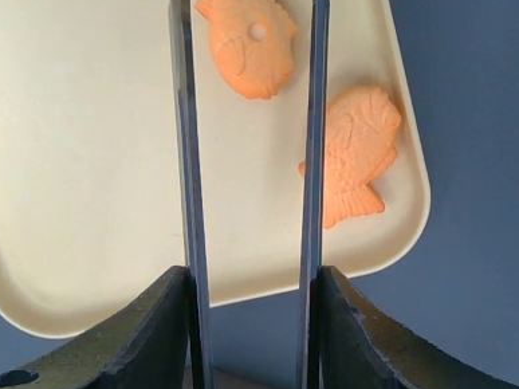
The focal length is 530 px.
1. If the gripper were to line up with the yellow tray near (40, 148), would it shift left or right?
It's left for the yellow tray near (40, 148).
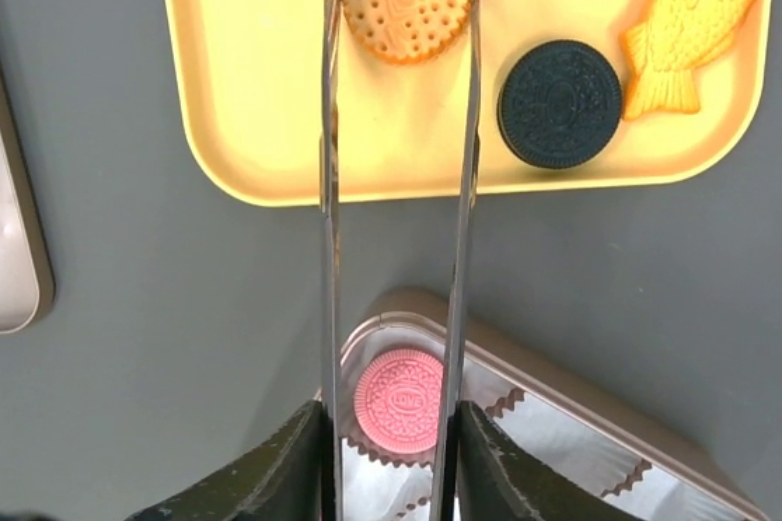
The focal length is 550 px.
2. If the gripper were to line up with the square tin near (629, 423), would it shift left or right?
It's right for the square tin near (629, 423).
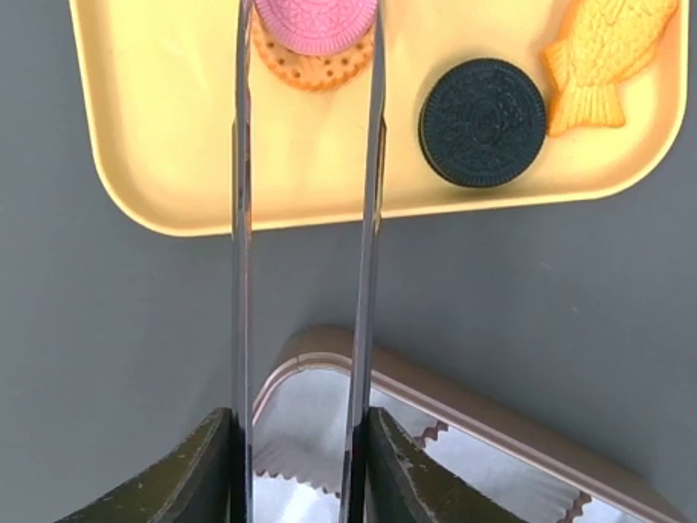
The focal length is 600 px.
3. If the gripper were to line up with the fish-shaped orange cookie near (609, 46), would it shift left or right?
It's right for the fish-shaped orange cookie near (609, 46).
